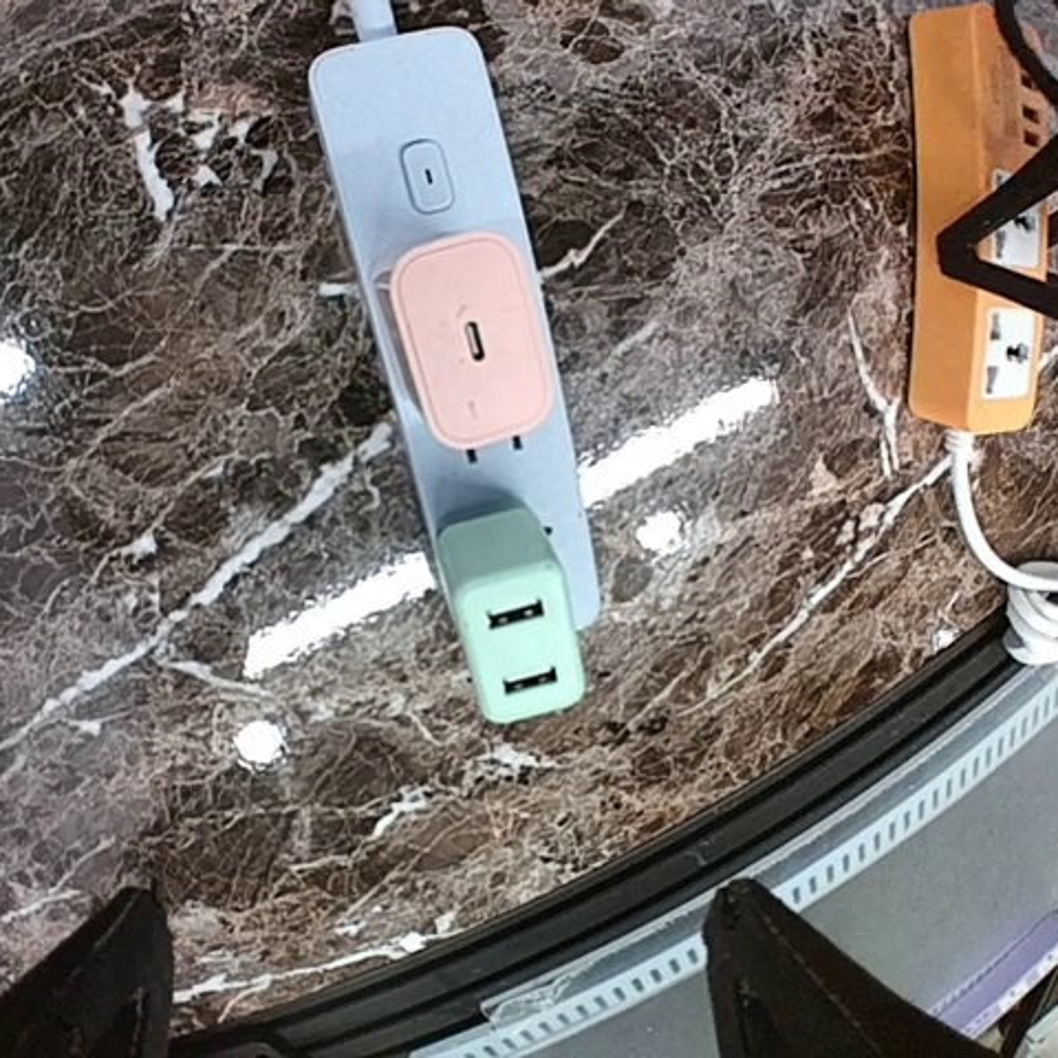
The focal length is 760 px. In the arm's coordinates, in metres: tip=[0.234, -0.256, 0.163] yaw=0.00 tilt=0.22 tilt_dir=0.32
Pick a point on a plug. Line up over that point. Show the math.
Plug: pixel (501, 571)
Where the gripper would land: (339, 547)
Gap right in the image: about 0.029 m
Gap up in the image: about 0.018 m (measured parallel to the ground, though from here the point appears below the landing spot)
Image right, in the arm's axes = (cos(yaw), sin(yaw)) = (cos(0.00), sin(0.00)) = (1.000, 0.000)
Image up, in the arm's axes = (-sin(yaw), cos(yaw)) = (0.000, 1.000)
Move = gap right * image right + gap up * image up = 0.029 * (1.000, 0.000) + 0.018 * (0.000, 1.000) = (0.029, 0.018) m
Target = tip + move = (0.234, -0.256) + (0.029, 0.018) = (0.263, -0.238) m
Distance to move = sqrt(0.029^2 + 0.018^2) = 0.034 m
Lined up before the move (within 0.02 m)? 0.034 >= 0.02, so no
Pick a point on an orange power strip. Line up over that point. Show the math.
Orange power strip: pixel (981, 115)
Where the gripper would land: (339, 547)
Gap right in the image: about 0.212 m
Gap up in the image: about 0.148 m
Image right, in the arm's axes = (cos(yaw), sin(yaw)) = (cos(0.00), sin(0.00)) = (1.000, 0.000)
Image up, in the arm's axes = (-sin(yaw), cos(yaw)) = (0.000, 1.000)
Move = gap right * image right + gap up * image up = 0.212 * (1.000, 0.000) + 0.148 * (0.000, 1.000) = (0.212, 0.148) m
Target = tip + move = (0.234, -0.256) + (0.212, 0.148) = (0.446, -0.108) m
Distance to move = sqrt(0.212^2 + 0.148^2) = 0.259 m
Lined up before the move (within 0.02 m)? 0.259 >= 0.02, so no
